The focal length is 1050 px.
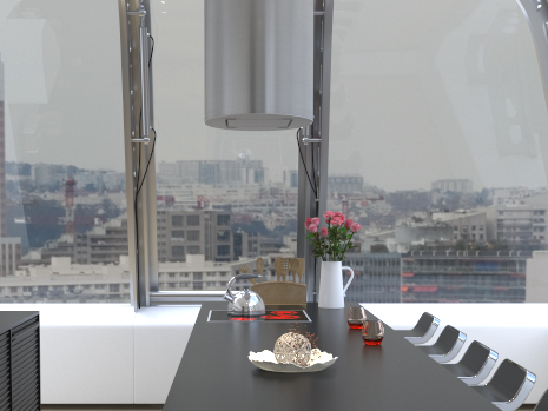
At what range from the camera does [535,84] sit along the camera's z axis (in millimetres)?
7633

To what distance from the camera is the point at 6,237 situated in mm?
7827

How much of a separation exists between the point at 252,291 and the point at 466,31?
270 centimetres

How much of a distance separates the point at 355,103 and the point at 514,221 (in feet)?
4.98

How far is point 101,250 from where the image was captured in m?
7.87

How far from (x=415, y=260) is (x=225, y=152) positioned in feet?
5.47

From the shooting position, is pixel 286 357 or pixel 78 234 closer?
pixel 286 357

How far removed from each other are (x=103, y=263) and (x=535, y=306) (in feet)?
10.8

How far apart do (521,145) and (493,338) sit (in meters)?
1.43

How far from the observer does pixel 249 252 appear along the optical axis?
26.0ft

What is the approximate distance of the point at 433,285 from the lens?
8.03 m

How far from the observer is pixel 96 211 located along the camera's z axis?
7.79 m

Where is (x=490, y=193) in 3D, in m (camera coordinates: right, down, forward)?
(1.61, -0.08, 7.85)

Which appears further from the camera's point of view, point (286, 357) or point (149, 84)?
point (149, 84)

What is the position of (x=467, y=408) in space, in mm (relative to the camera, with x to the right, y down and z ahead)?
(579, 607, 3112)

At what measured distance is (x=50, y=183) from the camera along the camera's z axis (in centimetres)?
772

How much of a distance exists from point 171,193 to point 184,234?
33 cm

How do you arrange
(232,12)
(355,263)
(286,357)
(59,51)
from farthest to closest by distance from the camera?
(355,263) > (59,51) > (232,12) > (286,357)

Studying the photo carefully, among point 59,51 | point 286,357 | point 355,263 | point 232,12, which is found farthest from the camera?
point 355,263

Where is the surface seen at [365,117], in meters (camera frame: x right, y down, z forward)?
(0.66, -0.64, 7.66)

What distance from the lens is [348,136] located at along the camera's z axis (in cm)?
769

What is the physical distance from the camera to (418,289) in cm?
804

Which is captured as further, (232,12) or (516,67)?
(516,67)
